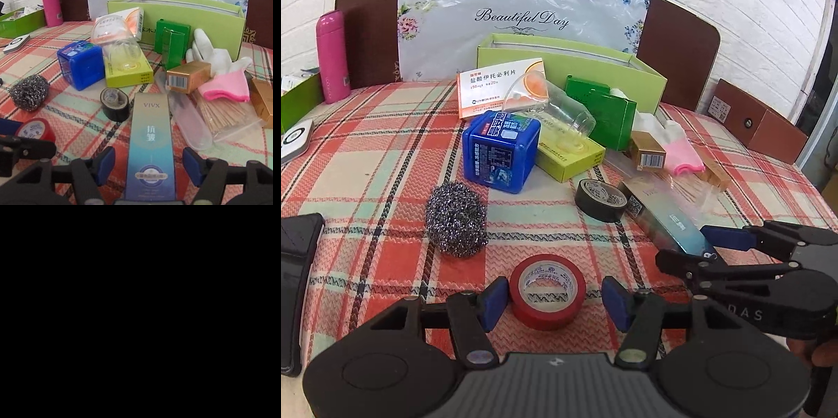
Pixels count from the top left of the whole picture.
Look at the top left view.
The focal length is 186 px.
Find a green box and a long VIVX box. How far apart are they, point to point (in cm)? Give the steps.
Green box: at (197, 15), depth ~ 29.1 cm
Long VIVX box: at (151, 143), depth ~ 14.3 cm
Difference in the image plane ~ 20.4 cm
Depth difference = 29.1 - 14.3 = 14.8 cm
Total distance = sqrt(difference in the image plane**2 + depth difference**2) = sqrt(20.4**2 + 14.8**2) = 25.2 cm
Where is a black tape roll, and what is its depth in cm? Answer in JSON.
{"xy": [114, 103], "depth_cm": 20.7}
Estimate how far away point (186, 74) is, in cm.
20.7
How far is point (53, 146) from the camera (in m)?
0.15
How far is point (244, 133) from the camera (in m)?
0.19
